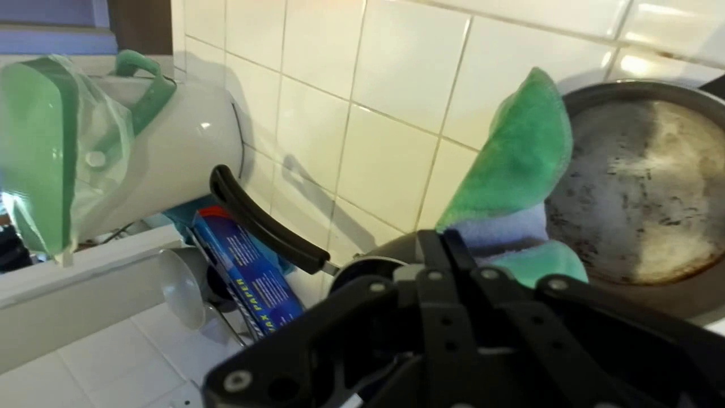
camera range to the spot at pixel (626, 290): 31.3 cm.
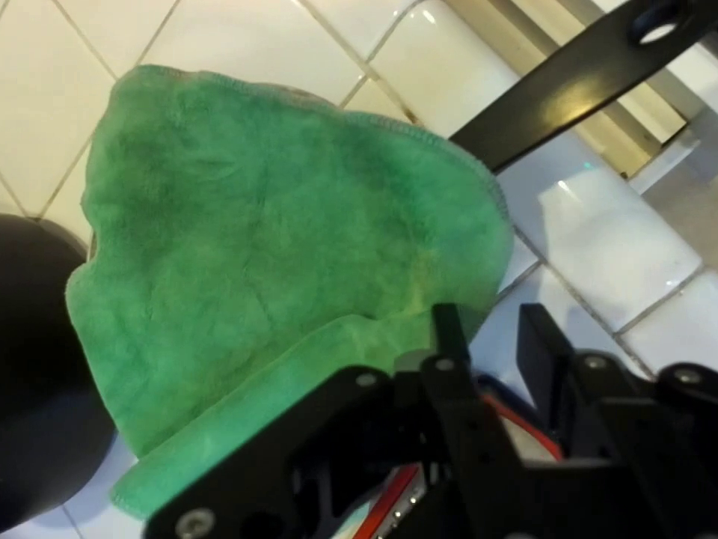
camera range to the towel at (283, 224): 20.3 cm.
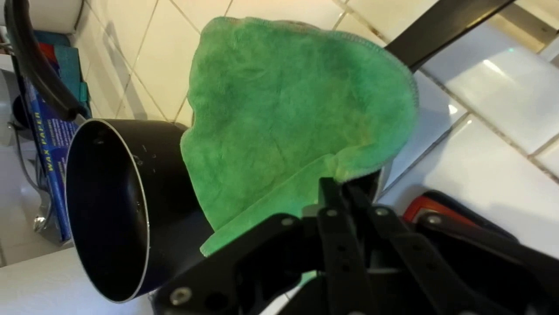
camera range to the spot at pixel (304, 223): 12.8 cm.
